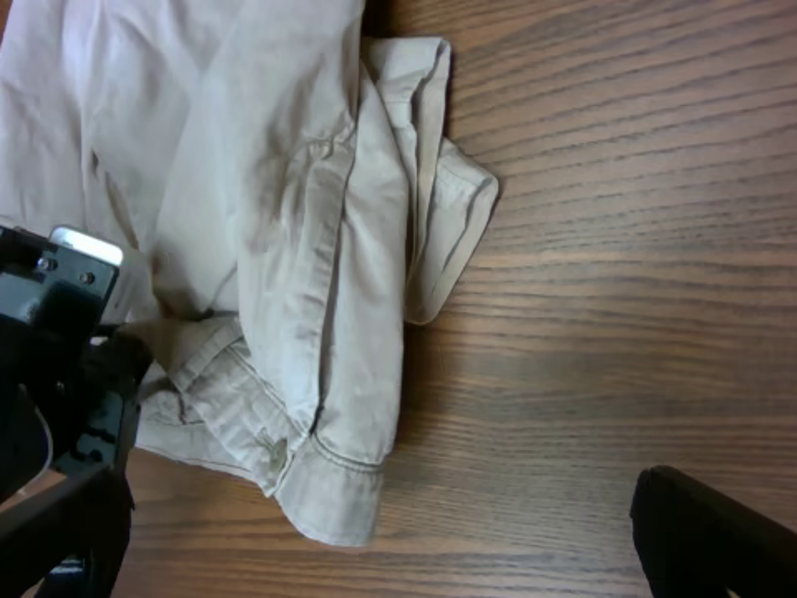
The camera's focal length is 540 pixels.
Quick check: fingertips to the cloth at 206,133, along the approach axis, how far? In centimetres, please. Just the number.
25.9
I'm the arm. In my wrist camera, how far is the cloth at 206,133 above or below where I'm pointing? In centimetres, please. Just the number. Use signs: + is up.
2.6
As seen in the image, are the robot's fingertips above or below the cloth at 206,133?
below
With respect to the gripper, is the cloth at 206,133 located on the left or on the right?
left
